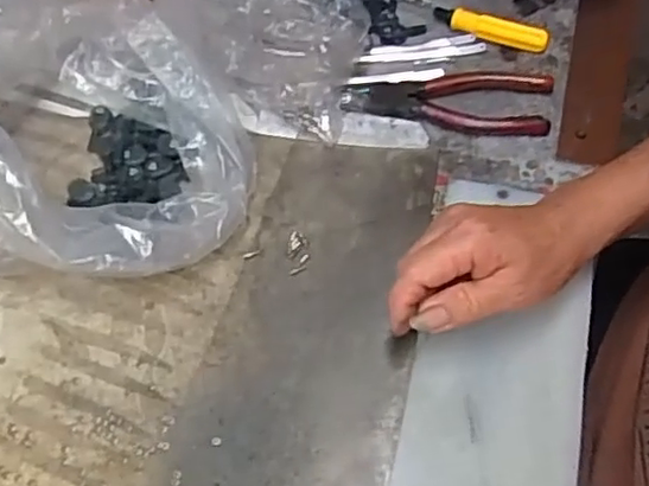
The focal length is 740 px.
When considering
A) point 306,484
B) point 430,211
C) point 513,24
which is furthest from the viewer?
point 513,24

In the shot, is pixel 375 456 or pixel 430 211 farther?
pixel 430 211

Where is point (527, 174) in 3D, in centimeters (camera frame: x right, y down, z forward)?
(13.0, -4.4, 47.0)

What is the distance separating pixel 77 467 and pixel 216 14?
33.3 centimetres

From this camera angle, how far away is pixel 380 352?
16.85 inches

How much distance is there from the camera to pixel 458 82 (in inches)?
19.71

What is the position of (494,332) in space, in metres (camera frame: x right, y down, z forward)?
(0.096, 0.051, 0.416)

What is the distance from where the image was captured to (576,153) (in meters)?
0.477

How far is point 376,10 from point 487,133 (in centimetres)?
13.5

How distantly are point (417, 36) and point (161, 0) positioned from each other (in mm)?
203

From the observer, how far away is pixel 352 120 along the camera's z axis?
1.664 feet

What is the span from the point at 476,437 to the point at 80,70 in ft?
1.164

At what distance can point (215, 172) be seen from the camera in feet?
1.573

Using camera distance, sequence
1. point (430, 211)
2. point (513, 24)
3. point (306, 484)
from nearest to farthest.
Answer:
1. point (306, 484)
2. point (430, 211)
3. point (513, 24)

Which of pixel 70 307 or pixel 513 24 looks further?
pixel 513 24

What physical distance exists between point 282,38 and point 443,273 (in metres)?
0.234

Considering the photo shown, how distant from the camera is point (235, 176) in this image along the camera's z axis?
0.476 meters

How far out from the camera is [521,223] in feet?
1.244

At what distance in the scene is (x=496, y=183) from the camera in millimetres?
467

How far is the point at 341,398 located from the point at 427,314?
7.6 centimetres

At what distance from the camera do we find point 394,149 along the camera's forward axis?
48.9 centimetres

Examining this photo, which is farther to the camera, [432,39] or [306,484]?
[432,39]

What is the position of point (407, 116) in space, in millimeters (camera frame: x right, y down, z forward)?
(56, -85, 498)
